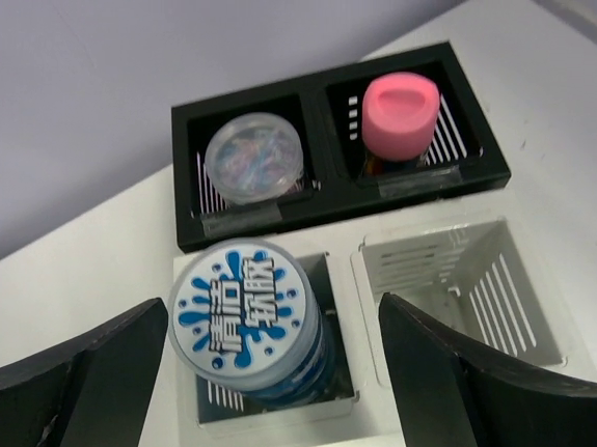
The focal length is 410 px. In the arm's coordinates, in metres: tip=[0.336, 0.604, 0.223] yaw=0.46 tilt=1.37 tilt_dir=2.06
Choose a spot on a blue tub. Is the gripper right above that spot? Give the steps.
Blue tub: at (243, 311)
Spot straight below the gripper: (280, 322)
Error right in the picture ≈ -0.015 m
Error up in the picture ≈ 0.005 m
Picture right, in the arm's axes = (cos(yaw), sin(yaw)) = (cos(0.46), sin(0.46)) = (0.896, 0.444)
Picture up, in the arm's axes = (-sin(yaw), cos(yaw)) = (-0.444, 0.896)
Move = error right × picture right + error up × picture up = -0.015 × (0.896, 0.444) + 0.005 × (-0.444, 0.896) = (-0.016, -0.002) m
New position = tip + move = (0.336, 0.604) + (-0.016, -0.002) = (0.320, 0.602) m
Length of the move = √((-0.016)² + (-0.002)²) = 0.016 m
Lined up (within 0.02 m)? 0.016 < 0.02, so yes
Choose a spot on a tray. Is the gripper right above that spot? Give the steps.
Tray: at (321, 140)
Spot straight below the gripper: (280, 322)
Error right in the picture ≈ 0.021 m
Error up in the picture ≈ 0.120 m
Picture right, in the arm's axes = (cos(yaw), sin(yaw)) = (cos(0.46), sin(0.46)) = (0.896, 0.444)
Picture up, in the arm's axes = (-sin(yaw), cos(yaw)) = (-0.444, 0.896)
Move = error right × picture right + error up × picture up = 0.021 × (0.896, 0.444) + 0.120 × (-0.444, 0.896) = (-0.034, 0.117) m
New position = tip + move = (0.336, 0.604) + (-0.034, 0.117) = (0.302, 0.721) m
Length of the move = √((-0.034)² + 0.117²) = 0.122 m
Lined up (within 0.02 m)? 0.122 ≥ 0.02, so no
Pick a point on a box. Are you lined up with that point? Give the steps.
Box: at (352, 333)
Spot straight below the gripper: (280, 322)
Error right in the picture ≈ 0.029 m
Error up in the picture ≈ 0.004 m
Picture right, in the arm's axes = (cos(yaw), sin(yaw)) = (cos(0.46), sin(0.46)) = (0.896, 0.444)
Picture up, in the arm's axes = (-sin(yaw), cos(yaw)) = (-0.444, 0.896)
Move = error right × picture right + error up × picture up = 0.029 × (0.896, 0.444) + 0.004 × (-0.444, 0.896) = (0.024, 0.016) m
New position = tip + move = (0.336, 0.604) + (0.024, 0.016) = (0.360, 0.620) m
Length of the move = √(0.024² + 0.016²) = 0.029 m
Lined up (within 0.02 m)? 0.029 ≥ 0.02, so no
